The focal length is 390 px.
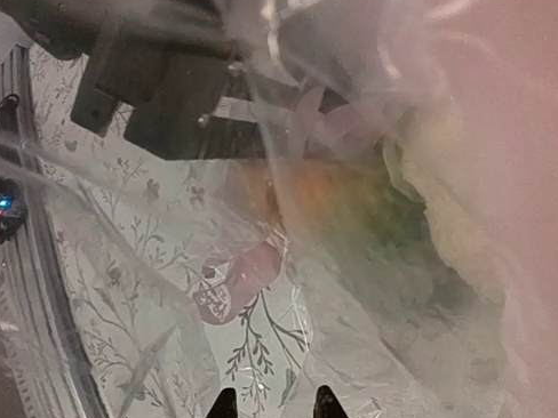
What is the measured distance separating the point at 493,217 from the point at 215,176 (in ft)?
0.552

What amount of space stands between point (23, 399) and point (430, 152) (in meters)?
0.472

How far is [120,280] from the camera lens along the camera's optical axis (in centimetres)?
29.2

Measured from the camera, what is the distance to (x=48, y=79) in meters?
0.400

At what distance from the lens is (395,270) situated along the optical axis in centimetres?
19.7

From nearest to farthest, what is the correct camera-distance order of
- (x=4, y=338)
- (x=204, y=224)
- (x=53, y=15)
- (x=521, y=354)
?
(x=53, y=15) → (x=521, y=354) → (x=204, y=224) → (x=4, y=338)

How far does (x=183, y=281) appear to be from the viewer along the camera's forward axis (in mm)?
263

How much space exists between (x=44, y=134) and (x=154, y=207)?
218 millimetres

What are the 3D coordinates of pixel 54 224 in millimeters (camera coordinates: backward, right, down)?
(-344, -223, 16)

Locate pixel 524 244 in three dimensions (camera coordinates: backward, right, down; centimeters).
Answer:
(-17.3, 12.6, 1.9)

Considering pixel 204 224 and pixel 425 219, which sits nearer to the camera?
pixel 425 219

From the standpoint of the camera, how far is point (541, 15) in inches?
6.80

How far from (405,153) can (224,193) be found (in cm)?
11.3

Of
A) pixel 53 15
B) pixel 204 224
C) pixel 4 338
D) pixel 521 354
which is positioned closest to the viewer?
pixel 53 15

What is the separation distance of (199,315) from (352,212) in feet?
0.416

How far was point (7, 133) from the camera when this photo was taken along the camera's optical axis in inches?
16.05

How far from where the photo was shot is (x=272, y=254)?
0.759 ft

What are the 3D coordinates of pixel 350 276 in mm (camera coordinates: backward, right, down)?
(-209, 39, 37)

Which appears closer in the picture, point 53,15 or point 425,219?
point 53,15

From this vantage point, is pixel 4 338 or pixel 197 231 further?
pixel 4 338

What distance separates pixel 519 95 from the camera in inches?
6.98

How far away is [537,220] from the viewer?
6.74 inches

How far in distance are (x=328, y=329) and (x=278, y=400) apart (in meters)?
0.057
